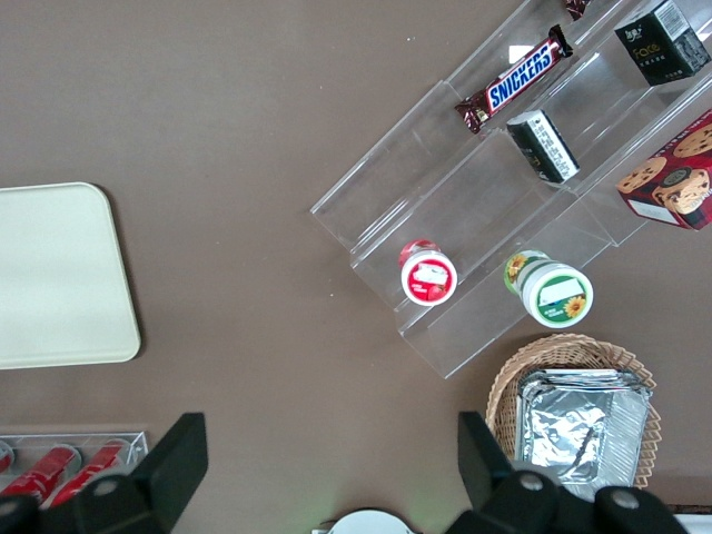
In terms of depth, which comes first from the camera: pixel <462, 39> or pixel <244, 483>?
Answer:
pixel <462, 39>
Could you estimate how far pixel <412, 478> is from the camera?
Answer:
67.9 cm
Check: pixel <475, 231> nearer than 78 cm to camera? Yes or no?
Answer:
yes
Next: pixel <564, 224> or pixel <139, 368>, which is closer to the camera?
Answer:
pixel <564, 224>
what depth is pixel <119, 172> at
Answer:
57.4 cm
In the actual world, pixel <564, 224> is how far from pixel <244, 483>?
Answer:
59.9 cm
